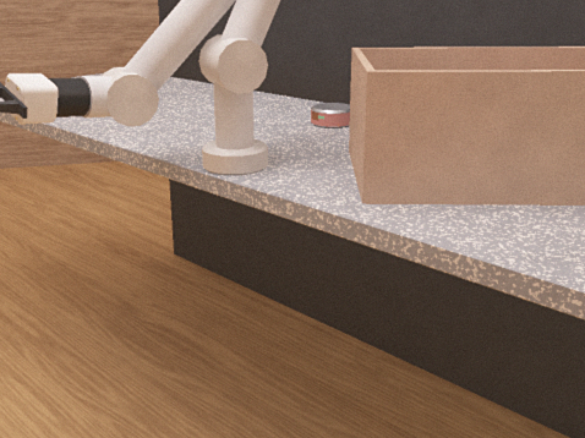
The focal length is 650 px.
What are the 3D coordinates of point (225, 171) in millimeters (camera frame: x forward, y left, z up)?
(956, 98, 70)

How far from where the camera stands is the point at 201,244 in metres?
2.194

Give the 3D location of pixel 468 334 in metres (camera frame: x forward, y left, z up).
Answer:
(1.550, -0.410, -0.270)

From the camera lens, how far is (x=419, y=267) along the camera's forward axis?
5.233 feet

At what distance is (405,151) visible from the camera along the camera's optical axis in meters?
0.821

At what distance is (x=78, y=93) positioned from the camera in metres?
0.884

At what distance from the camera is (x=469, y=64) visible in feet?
3.364

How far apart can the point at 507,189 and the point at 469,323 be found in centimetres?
76.9

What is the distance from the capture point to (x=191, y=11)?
912mm

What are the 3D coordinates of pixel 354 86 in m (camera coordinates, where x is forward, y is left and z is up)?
(0.980, -0.093, 0.200)

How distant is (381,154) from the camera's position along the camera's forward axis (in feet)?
2.701

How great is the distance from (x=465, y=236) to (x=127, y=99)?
505mm

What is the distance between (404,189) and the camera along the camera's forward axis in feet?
2.753

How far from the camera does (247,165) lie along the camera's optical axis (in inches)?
37.68
